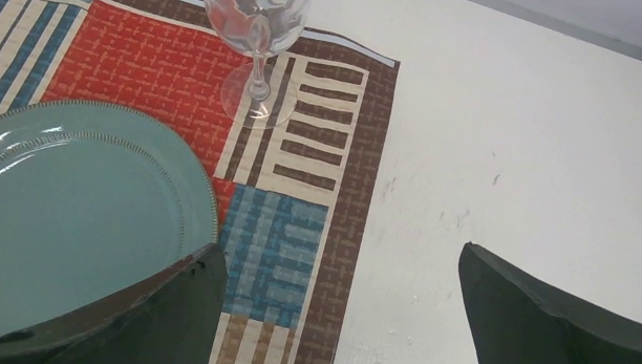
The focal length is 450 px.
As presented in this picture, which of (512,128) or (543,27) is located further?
(543,27)

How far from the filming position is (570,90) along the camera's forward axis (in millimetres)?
474

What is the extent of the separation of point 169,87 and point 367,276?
242 millimetres

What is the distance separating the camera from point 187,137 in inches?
15.73

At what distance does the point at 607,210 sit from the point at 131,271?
0.436 m

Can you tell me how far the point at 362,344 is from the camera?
356mm

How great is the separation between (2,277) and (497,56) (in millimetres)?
487

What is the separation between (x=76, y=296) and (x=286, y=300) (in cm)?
15.4

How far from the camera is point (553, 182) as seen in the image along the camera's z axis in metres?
0.432

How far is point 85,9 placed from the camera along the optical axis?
0.428m

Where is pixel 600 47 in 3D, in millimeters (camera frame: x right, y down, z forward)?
(319, -153, 501)

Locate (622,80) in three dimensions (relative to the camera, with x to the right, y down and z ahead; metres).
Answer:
(0.338, -0.114, 0.489)

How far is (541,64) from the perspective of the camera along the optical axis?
481 millimetres

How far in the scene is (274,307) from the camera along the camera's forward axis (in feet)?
1.173

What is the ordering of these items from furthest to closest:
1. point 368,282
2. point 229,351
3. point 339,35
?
1. point 339,35
2. point 368,282
3. point 229,351

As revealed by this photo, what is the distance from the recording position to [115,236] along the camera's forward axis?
35.6 centimetres

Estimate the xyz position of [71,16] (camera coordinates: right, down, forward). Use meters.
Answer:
(-0.224, -0.149, 0.424)

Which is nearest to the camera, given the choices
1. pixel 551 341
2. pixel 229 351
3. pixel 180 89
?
pixel 551 341

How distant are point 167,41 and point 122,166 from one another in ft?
0.433

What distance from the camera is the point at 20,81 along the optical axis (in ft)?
1.303

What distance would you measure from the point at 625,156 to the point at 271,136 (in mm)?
365

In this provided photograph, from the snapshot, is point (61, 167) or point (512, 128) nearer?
point (61, 167)
